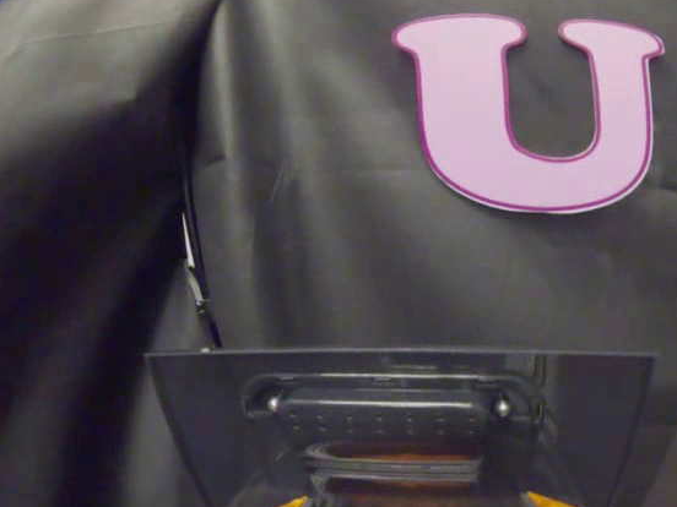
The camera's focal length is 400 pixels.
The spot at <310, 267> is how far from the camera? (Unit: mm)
Close to 494 mm.

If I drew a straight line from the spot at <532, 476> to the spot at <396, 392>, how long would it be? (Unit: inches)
Approximately 5.2 in.

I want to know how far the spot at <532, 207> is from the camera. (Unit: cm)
42.0 cm from the camera.

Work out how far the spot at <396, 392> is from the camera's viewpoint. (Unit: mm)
Roughly 223 mm.

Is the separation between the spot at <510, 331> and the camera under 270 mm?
no

